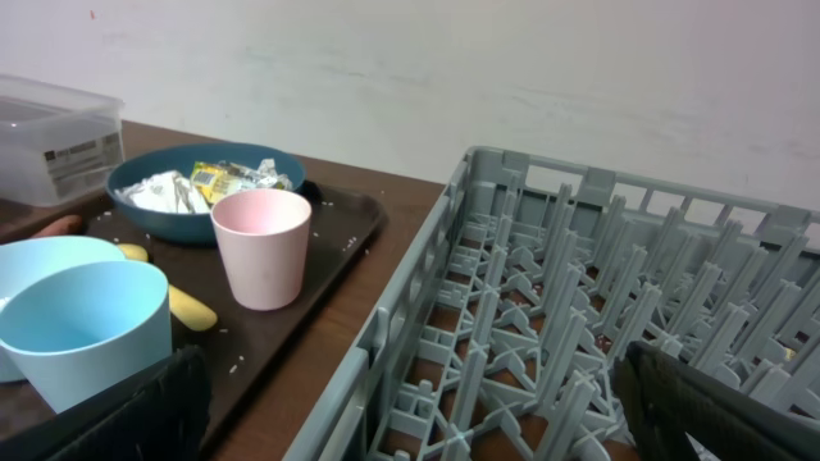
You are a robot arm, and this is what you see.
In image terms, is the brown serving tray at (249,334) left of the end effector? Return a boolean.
true
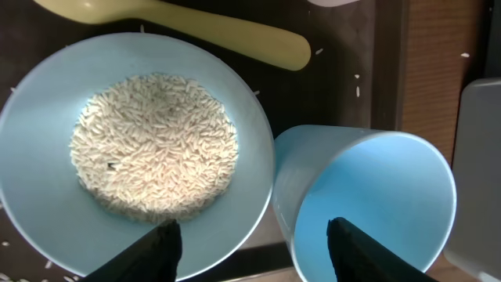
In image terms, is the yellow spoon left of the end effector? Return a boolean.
false
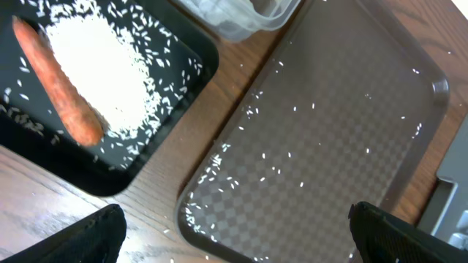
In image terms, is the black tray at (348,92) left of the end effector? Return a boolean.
false
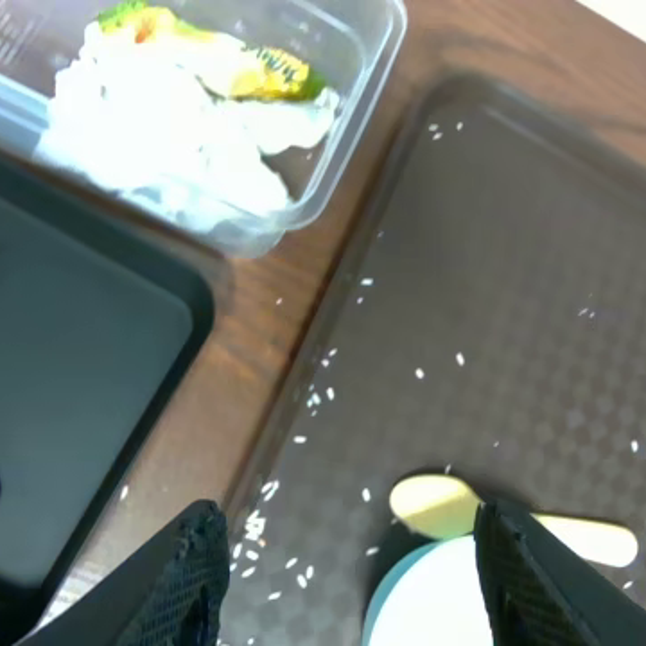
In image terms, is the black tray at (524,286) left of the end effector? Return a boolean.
false
